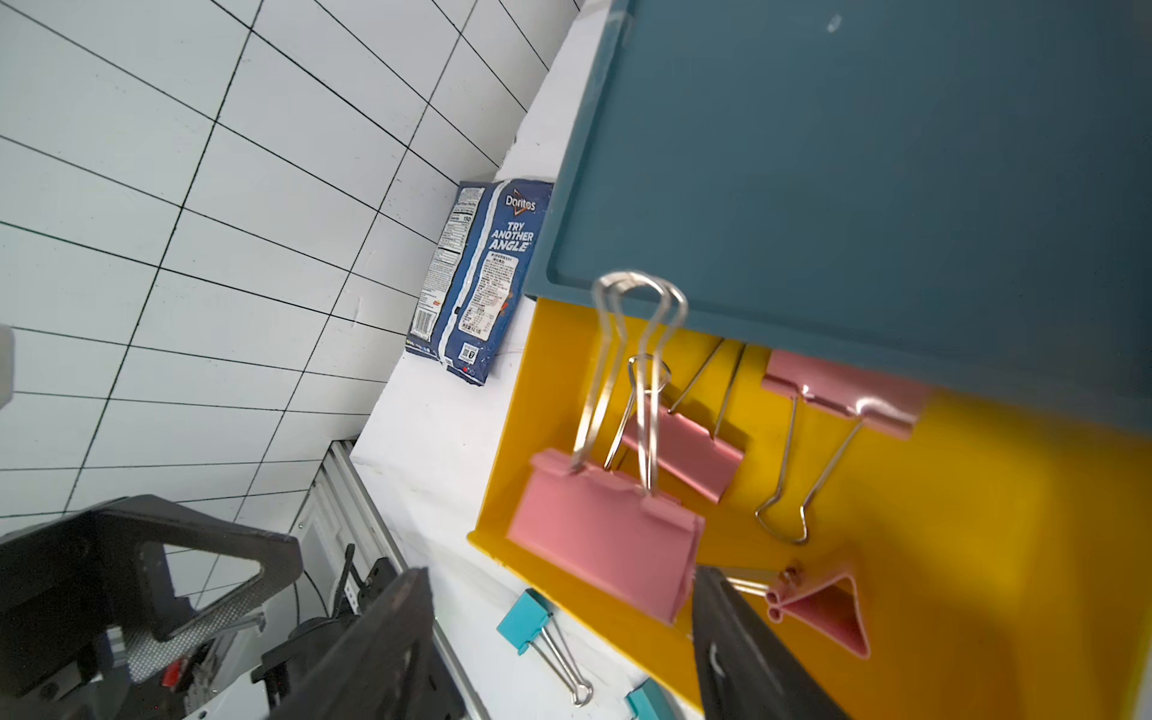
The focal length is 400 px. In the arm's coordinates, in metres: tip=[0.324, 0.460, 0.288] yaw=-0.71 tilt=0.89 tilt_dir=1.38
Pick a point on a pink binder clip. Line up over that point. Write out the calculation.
Pink binder clip: at (882, 401)
Where the gripper would land: (633, 562)
Gap right in the image ≈ 0.077 m
Gap up in the image ≈ 0.050 m
Image right, in the arm's axes = (cos(yaw), sin(yaw)) = (cos(-0.71), sin(-0.71)) = (0.758, -0.652)
Image up, in the arm's axes = (-sin(yaw), cos(yaw)) = (0.652, 0.758)
Move = gap right × image right + gap up × image up = 0.077 × (0.758, -0.652) + 0.050 × (0.652, 0.758) = (0.091, -0.012) m
Target = tip + move = (0.324, 0.460) + (0.091, -0.012) = (0.415, 0.448) m
Length of the move = √(0.091² + (-0.012)²) = 0.092 m
Lined up before the move (within 0.02 m)? 0.092 ≥ 0.02, so no
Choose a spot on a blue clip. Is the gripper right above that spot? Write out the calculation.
Blue clip: at (522, 626)
Where the gripper would land: (633, 562)
Gap right in the image ≈ -0.202 m
Gap up in the image ≈ -0.097 m
Image right, in the arm's axes = (cos(yaw), sin(yaw)) = (cos(-0.71), sin(-0.71)) = (0.758, -0.652)
Image up, in the arm's axes = (-sin(yaw), cos(yaw)) = (0.652, 0.758)
Move = gap right × image right + gap up × image up = -0.202 × (0.758, -0.652) + (-0.097) × (0.652, 0.758) = (-0.216, 0.058) m
Target = tip + move = (0.324, 0.460) + (-0.216, 0.058) = (0.108, 0.518) m
Length of the move = √((-0.216)² + 0.058²) = 0.224 m
Lined up (within 0.02 m)? 0.224 ≥ 0.02, so no
